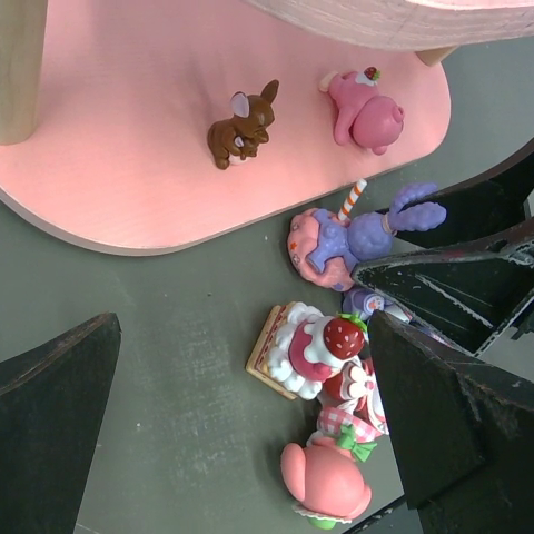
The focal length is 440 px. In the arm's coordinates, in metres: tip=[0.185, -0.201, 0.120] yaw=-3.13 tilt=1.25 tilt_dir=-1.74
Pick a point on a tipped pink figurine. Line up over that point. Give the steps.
Tipped pink figurine: pixel (367, 109)
Where the gripper would land: (152, 358)
Offset right in the picture ≈ 0.119 m
Offset up in the picture ≈ 0.168 m
Picture right, in the arm's axes = (cos(yaw), sin(yaw)) = (cos(-3.13), sin(-3.13)) = (-1.000, -0.012)
Picture up, in the arm's axes = (-sin(yaw), cos(yaw)) = (0.012, -1.000)
Move = offset right × picture right + offset up × picture up = 0.119 × (-1.000, -0.012) + 0.168 × (0.012, -1.000) = (-0.117, -0.169) m
New position = tip + move = (0.185, -0.201) + (-0.117, -0.169) = (0.068, -0.370) m
Length of the move = √((-0.117)² + (-0.169)²) = 0.206 m
Lined up to begin with (within 0.02 m)? 0.206 ≥ 0.02, so no
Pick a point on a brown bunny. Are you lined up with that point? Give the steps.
Brown bunny: pixel (243, 124)
Where the gripper would land: (152, 358)
Offset right in the picture ≈ 0.021 m
Offset up in the picture ≈ 0.117 m
Picture right, in the arm's axes = (cos(yaw), sin(yaw)) = (cos(-3.13), sin(-3.13)) = (-1.000, -0.012)
Picture up, in the arm's axes = (-sin(yaw), cos(yaw)) = (0.012, -1.000)
Move = offset right × picture right + offset up × picture up = 0.021 × (-1.000, -0.012) + 0.117 × (0.012, -1.000) = (-0.020, -0.117) m
New position = tip + move = (0.185, -0.201) + (-0.020, -0.117) = (0.165, -0.318) m
Length of the move = √((-0.020)² + (-0.117)²) = 0.119 m
Lined up (within 0.02 m)? 0.119 ≥ 0.02, so no
